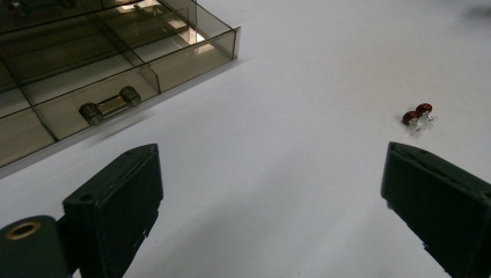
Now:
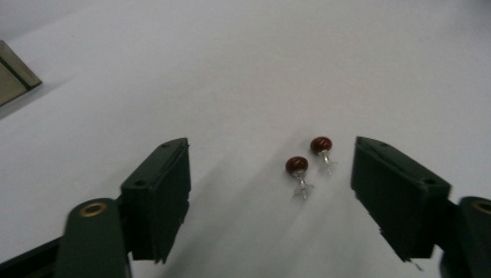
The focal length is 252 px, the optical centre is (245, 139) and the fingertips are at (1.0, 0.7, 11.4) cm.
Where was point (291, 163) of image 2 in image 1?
[407, 114]
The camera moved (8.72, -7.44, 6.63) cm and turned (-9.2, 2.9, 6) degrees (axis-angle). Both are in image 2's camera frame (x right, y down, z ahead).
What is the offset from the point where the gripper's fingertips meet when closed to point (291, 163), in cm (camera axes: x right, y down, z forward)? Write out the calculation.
Same point in image 1: (407, 114)
Lens distortion: small
With the camera's turn undone = (407, 114) rotated by (9.2, -2.9, -6) degrees = (389, 57)
Shift in y = 57 − 163 = -106 px
Pixels from centre = 57 − 139 = -82 px
Depth = (focal length × move down − pixels from centre × move ahead) / shift = (252 × (-7.44) − (-82) × 6.63) / (-106) = (-1874.88 − (-543.66)) / (-106) = -1331.22 / (-106) = 12.6 cm
Right of the camera = (x − centre x) × depth / focal length = (291 − 245) × 12.6 / 252 = 2.3 cm
Down from the camera = (y − centre y) × depth / focal length = (163 − 139) × 12.6 / 252 = 1.2 cm
Offset = (right, down, depth) − fingertips = (2.3, 1.2, 12.6) − (1.0, 0.7, 11.4) = (1.3, 0.5, 1.2) cm
If I closed now, would that point be between the fingertips? maybe
